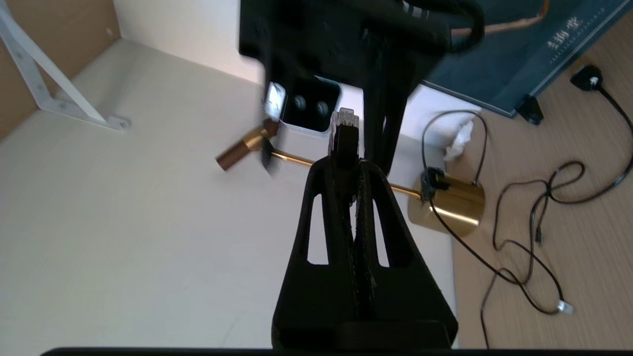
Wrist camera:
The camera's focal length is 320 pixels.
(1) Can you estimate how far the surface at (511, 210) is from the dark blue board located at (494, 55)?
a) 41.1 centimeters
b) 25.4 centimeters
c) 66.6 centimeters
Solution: b) 25.4 centimeters
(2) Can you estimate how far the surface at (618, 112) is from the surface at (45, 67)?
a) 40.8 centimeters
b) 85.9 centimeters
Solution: b) 85.9 centimeters
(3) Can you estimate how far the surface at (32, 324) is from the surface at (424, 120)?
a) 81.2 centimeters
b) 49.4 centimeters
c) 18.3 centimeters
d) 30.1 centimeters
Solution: a) 81.2 centimeters
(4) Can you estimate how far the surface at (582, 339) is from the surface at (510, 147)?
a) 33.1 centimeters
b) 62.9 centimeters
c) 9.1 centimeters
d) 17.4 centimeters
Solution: a) 33.1 centimeters
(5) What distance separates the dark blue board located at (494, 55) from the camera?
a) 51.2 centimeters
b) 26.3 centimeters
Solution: a) 51.2 centimeters
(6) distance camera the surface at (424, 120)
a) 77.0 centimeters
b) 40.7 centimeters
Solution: a) 77.0 centimeters
